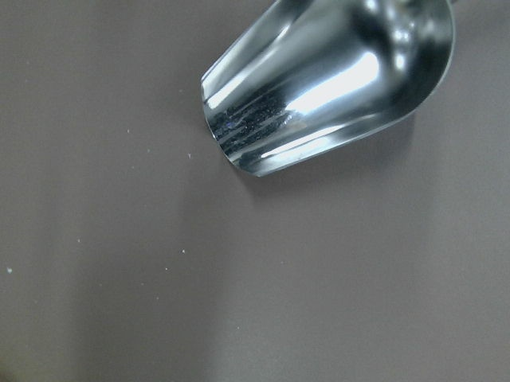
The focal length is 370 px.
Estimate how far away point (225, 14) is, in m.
0.242
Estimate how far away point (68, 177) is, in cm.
24.4
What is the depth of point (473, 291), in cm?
23.7
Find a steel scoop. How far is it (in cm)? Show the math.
Location: (323, 73)
Endpoints: (205, 113), (452, 18)
Size in pixels = √((452 - 205)² + (113 - 18)²) = 265 px
Actual size ≈ 14.8 cm
Distance = focal length × actual size / size in pixels = 370 × 14.8 / 265 = 20.7 cm
